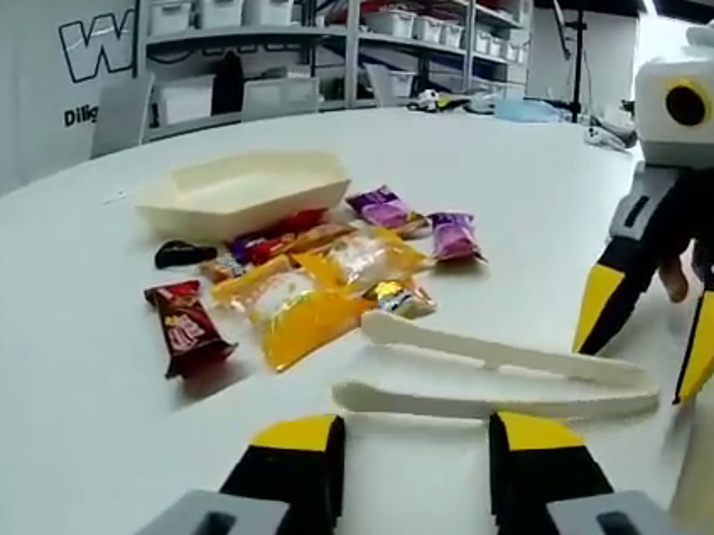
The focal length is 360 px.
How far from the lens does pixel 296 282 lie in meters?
0.182

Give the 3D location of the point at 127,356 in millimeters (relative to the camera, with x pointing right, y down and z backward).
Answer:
(-125, 47, -158)

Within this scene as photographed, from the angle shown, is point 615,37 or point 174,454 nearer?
point 174,454

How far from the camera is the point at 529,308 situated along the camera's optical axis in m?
0.186

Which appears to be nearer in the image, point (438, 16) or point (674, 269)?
point (674, 269)

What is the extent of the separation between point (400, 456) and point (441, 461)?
15 millimetres

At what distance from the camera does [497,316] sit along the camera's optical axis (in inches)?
7.13

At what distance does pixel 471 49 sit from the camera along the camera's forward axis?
9.858 feet

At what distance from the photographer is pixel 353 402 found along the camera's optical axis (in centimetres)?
13.3

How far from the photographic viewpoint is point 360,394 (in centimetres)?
13.3

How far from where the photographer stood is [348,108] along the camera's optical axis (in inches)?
95.94

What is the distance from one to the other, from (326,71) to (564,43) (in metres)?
1.935

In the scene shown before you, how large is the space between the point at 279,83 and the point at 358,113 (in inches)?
38.19

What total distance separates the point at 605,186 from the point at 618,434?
45.2 cm

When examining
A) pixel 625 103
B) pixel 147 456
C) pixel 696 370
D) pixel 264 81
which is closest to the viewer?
pixel 696 370

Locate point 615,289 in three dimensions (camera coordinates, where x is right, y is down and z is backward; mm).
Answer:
(119, 11, -134)

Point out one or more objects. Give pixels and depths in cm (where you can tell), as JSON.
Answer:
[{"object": "shallow cream boat-shaped container", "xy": [245, 189], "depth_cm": 37.3}, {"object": "round white table", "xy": [32, 360]}]

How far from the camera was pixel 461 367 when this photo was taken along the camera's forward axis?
15.1cm
